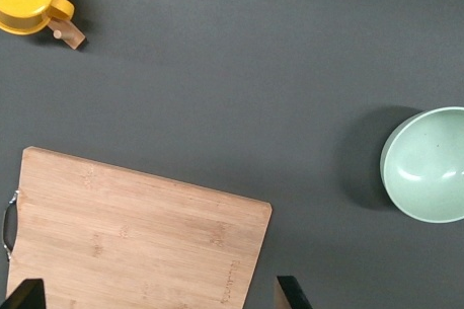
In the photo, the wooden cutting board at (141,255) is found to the left of the gripper.
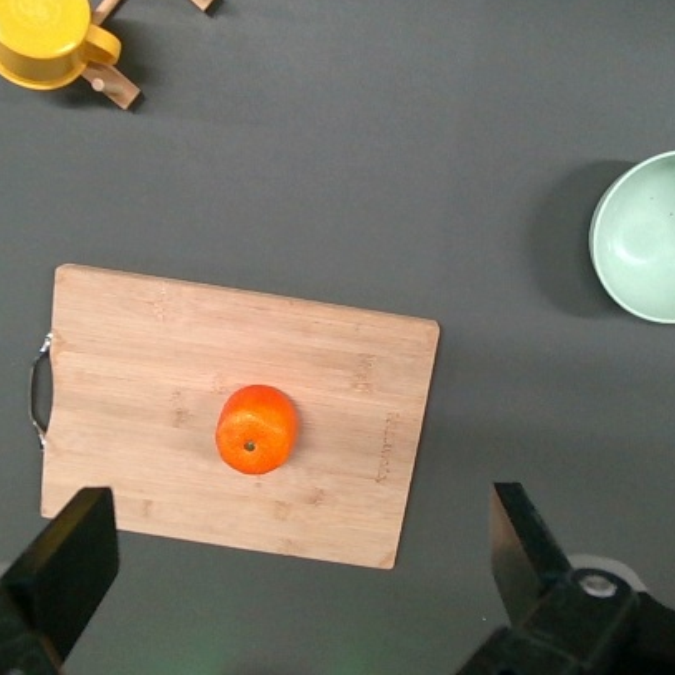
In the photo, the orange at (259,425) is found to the left of the gripper.
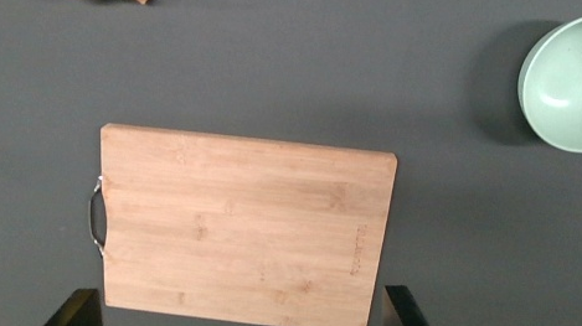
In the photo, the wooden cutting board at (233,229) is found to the left of the gripper.
